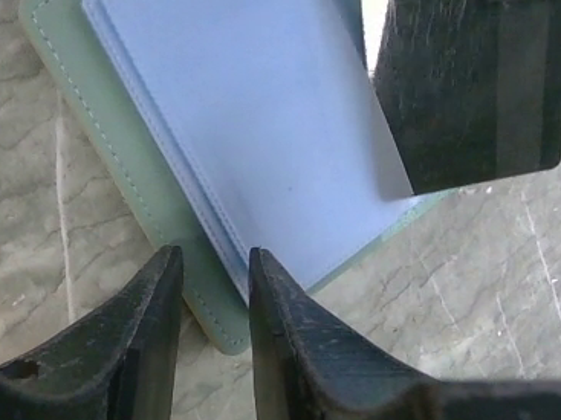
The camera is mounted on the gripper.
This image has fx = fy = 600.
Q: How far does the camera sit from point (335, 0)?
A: approximately 0.155 m
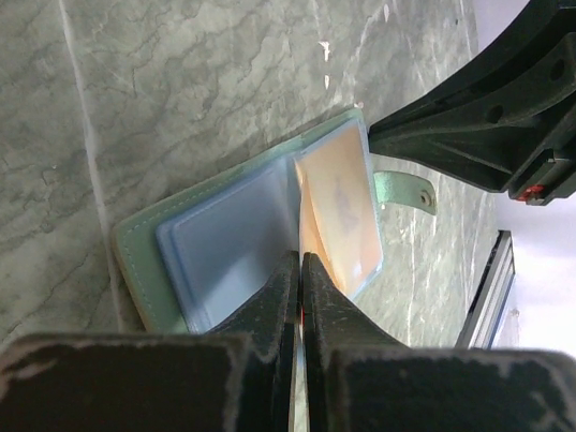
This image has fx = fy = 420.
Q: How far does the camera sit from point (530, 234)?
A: approximately 0.561 m
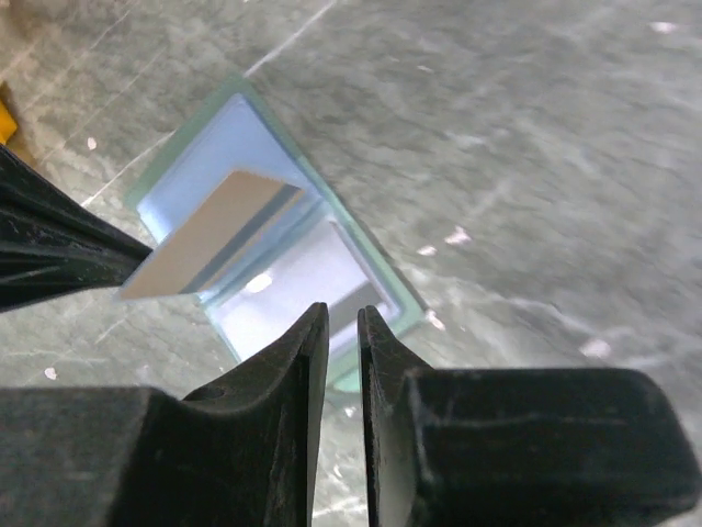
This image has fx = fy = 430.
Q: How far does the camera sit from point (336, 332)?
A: approximately 0.218 m
